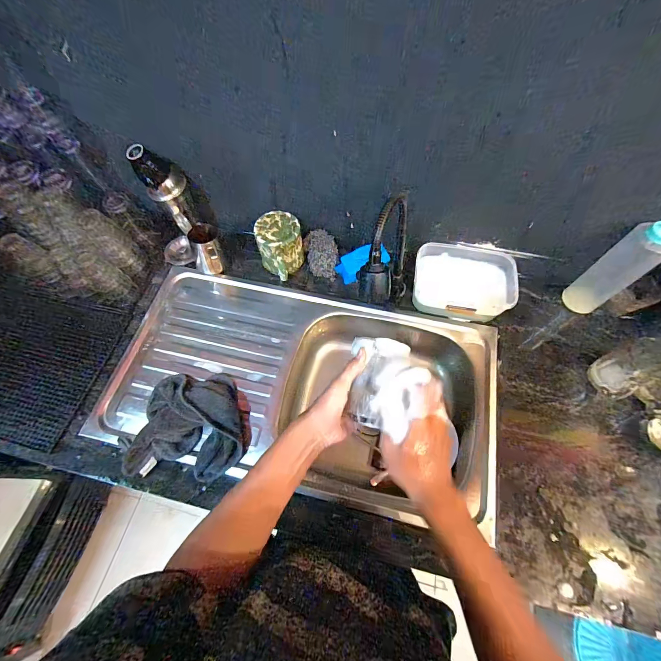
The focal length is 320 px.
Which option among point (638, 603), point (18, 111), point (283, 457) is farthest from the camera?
point (18, 111)

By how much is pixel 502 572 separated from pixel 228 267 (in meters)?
0.778

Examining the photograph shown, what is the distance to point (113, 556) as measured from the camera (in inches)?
49.04

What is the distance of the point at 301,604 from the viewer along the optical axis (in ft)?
1.213

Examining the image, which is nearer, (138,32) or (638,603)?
(638,603)

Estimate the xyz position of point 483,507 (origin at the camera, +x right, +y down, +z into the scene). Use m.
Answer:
(0.260, 0.302, 0.545)

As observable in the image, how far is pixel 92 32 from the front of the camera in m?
0.528

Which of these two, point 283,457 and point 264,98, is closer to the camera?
point 283,457

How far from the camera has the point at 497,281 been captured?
68.1cm

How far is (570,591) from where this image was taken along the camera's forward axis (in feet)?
1.596

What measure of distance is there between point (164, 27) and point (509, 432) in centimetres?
94.2

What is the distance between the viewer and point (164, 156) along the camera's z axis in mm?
640

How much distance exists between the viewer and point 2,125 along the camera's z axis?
626 millimetres

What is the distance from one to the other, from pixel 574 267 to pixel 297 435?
636mm

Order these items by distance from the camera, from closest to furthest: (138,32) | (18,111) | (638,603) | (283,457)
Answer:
1. (283,457)
2. (638,603)
3. (138,32)
4. (18,111)

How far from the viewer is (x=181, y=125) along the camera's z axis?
0.636 meters

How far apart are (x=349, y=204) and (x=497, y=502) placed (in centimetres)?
63.6

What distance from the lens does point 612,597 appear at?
48.8 cm

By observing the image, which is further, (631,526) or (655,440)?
(655,440)

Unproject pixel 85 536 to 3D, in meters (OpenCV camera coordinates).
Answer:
(-0.907, 0.762, 1.185)

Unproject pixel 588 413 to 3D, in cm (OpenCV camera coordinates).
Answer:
(49.3, 15.8, 61.1)

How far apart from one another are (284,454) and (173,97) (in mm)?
680

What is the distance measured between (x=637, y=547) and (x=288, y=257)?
2.603 feet
